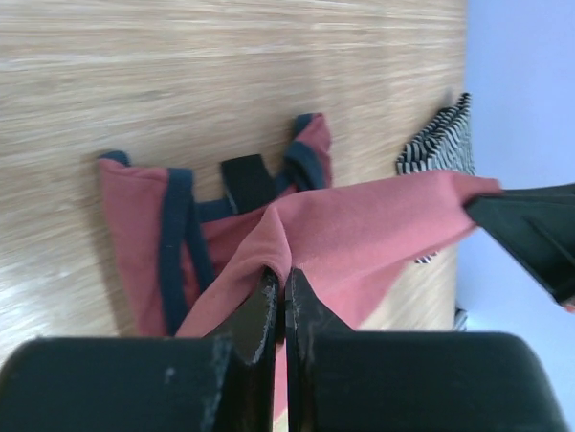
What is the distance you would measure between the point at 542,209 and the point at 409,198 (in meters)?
0.089

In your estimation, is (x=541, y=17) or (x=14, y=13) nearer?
(x=14, y=13)

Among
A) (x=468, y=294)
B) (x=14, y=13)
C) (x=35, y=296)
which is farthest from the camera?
(x=468, y=294)

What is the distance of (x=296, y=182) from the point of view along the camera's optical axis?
0.317m

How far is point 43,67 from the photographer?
189mm

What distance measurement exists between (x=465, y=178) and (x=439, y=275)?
44.6 centimetres

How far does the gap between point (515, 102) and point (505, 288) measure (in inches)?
13.68

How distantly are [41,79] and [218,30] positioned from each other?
11.8 cm

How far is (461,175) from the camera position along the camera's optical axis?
23.8 centimetres

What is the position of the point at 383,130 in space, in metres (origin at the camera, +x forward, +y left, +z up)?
(0.434, -0.111, 0.098)

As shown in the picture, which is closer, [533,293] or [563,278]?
[563,278]

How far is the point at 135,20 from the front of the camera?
8.57 inches

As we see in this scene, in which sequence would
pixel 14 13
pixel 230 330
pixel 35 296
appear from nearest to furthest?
pixel 230 330, pixel 14 13, pixel 35 296

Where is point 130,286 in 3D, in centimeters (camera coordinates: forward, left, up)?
(22.9, 9.6, -4.3)

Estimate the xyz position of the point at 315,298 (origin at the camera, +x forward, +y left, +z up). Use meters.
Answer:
(0.103, -0.008, -0.023)

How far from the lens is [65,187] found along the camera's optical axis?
0.204 m

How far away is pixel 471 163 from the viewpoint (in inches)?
22.99

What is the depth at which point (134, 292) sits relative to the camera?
0.230 metres

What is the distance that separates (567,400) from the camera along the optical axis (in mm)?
712

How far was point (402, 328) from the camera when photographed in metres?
0.562

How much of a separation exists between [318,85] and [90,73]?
0.195 m

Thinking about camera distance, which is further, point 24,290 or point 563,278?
point 563,278

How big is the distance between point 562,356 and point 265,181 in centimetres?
72.9
